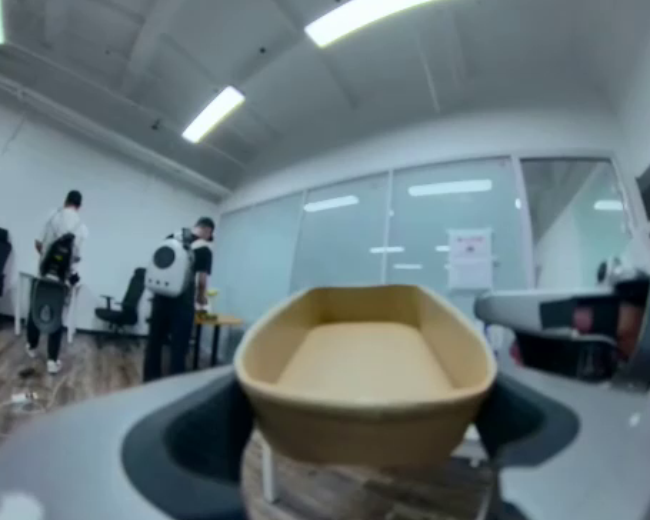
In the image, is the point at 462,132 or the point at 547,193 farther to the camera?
the point at 462,132

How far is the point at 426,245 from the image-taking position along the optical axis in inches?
59.53

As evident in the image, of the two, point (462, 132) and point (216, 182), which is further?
point (216, 182)

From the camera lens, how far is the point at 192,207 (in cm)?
336.9

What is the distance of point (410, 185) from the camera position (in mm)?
1706

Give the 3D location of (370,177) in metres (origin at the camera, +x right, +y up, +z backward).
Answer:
(0.424, 0.797, -1.971)

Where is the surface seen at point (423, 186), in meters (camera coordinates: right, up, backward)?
(0.810, 0.628, -1.633)

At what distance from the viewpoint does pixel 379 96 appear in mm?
2209

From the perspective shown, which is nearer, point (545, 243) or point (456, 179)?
point (545, 243)

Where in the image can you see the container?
(365,372)

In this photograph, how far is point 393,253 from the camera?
1.654 m

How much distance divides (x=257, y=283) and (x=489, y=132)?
9.385 feet

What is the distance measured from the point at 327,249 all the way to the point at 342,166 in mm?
939

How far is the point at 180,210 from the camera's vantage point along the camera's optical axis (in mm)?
3217

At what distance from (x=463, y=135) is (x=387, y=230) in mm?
1138

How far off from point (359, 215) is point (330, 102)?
170.5 centimetres

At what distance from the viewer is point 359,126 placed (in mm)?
2254

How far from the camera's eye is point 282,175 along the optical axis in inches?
110.79
